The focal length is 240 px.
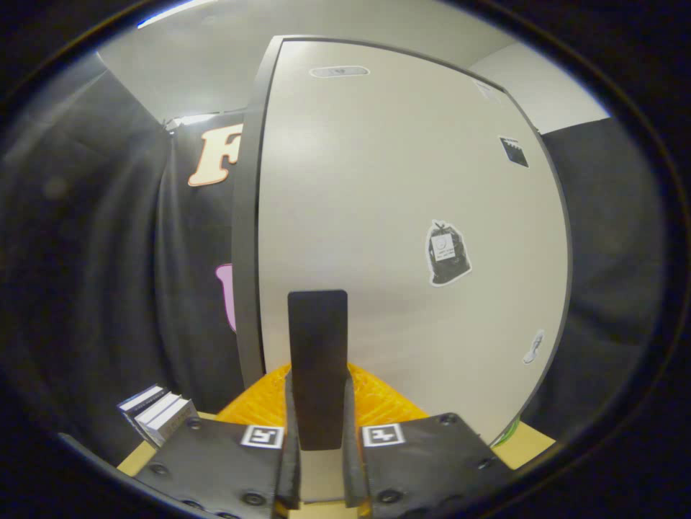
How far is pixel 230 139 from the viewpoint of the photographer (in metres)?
0.72

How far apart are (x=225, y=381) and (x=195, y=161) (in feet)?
3.06

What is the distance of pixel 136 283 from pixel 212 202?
0.42 m

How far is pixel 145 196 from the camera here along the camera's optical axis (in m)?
0.59

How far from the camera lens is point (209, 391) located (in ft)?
2.00

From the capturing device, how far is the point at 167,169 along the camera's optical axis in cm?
67.3

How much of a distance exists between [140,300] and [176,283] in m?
0.16

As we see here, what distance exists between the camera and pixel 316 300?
0.11m

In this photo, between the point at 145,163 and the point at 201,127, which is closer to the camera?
the point at 145,163

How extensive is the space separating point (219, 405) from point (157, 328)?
1.303ft

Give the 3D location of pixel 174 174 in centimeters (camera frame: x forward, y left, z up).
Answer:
(67.1, 63.9, 38.8)

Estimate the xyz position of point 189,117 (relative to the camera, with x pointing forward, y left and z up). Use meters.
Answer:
(0.707, 0.686, 0.771)

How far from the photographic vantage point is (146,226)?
60.8 cm

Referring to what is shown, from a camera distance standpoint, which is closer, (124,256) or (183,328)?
(124,256)

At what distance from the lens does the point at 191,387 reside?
23.52 inches

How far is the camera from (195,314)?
0.64 m
